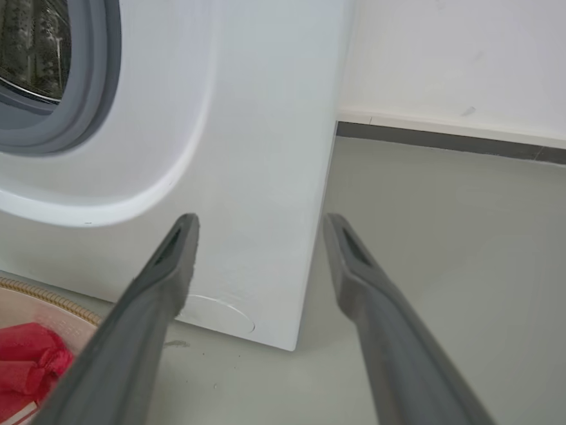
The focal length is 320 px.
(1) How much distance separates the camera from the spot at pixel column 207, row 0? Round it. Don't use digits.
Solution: six inches
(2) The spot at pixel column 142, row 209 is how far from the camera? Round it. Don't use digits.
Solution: eleven inches
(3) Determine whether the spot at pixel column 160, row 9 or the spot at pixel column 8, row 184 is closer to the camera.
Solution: the spot at pixel column 160, row 9
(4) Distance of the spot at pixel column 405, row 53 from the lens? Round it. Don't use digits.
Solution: twenty-eight inches
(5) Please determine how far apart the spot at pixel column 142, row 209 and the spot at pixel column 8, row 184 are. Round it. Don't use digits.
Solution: eight inches
